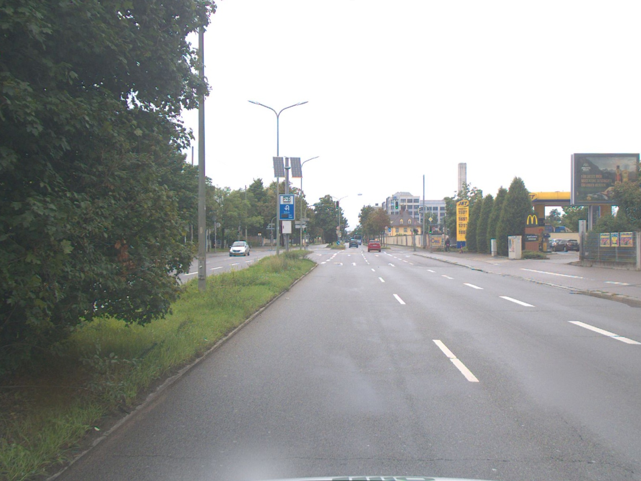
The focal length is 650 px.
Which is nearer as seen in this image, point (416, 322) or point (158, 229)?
point (158, 229)

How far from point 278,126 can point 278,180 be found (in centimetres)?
356

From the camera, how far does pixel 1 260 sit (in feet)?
14.1

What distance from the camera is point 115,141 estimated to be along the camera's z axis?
5.25 metres

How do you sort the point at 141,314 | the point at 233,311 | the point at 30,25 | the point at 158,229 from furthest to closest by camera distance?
the point at 233,311 > the point at 141,314 > the point at 158,229 > the point at 30,25

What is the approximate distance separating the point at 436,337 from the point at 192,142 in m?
5.42

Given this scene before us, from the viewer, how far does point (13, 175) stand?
4.91 m

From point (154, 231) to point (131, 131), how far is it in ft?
3.03

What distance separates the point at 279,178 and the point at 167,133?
110 feet

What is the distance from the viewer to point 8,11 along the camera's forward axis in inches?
152

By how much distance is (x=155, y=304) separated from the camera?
21.8 feet

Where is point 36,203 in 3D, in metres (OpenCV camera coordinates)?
(-1.76, -0.22, 4.11)

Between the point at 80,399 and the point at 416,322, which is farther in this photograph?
the point at 416,322

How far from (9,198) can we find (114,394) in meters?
1.73

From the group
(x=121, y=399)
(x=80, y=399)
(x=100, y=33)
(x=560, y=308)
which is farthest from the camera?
(x=560, y=308)

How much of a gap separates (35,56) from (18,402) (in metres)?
2.49

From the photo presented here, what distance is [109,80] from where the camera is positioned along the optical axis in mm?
5993

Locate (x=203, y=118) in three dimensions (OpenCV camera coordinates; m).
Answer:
(-2.65, -2.63, 14.82)

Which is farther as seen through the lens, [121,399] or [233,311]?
[233,311]

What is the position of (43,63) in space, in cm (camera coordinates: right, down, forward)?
(-188, -115, 448)

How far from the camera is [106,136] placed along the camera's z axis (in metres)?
5.08

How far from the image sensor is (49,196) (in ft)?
16.7

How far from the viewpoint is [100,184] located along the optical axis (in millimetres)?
5418
